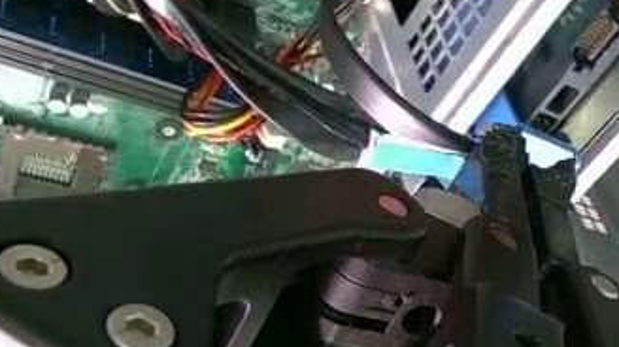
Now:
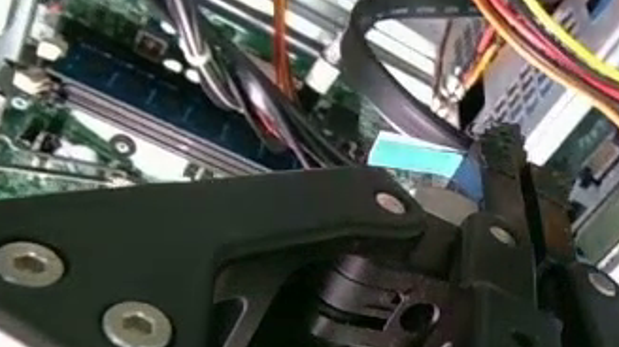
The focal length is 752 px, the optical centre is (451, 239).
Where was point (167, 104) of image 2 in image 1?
[24, 16]
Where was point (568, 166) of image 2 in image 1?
[554, 49]
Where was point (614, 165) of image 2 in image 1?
[609, 43]
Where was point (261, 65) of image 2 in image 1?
out of view
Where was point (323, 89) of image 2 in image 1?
out of view
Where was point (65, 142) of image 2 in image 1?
out of view
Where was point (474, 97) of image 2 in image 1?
out of view
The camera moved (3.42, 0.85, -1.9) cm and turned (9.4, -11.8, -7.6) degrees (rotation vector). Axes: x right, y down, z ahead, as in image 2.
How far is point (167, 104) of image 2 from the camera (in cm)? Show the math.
Match in image 1: (24, 16)
Lens distortion: small
Corrected for the turn = (24, 16) rotated by (-9.4, 11.8, 7.6) degrees = (242, 120)
Parallax in x = 242 - 167 = 75 px
Pixels from centre = 242 - 451 = -209 px
Depth = (focal length × move right - pixels from centre × move ahead) / parallax = (752 × 3.42 - (-209) × (-1.9)) / 75 = (2571.84 - 397.1) / 75 = 2174.74 / 75 = 29.0 cm
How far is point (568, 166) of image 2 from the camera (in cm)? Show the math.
Match in image 1: (554, 49)
Lens distortion: small
Corrected for the turn = (554, 49) rotated by (-9.4, 11.8, 7.6) degrees = (731, 196)
Parallax in x = 731 - 568 = 163 px
Pixels from centre = 731 - 451 = 280 px
Depth = (focal length × move right - pixels from centre × move ahead) / parallax = (752 × 3.42 - 280 × (-1.9)) / 163 = (2571.84 - (-532)) / 163 = 3103.84 / 163 = 19.0 cm
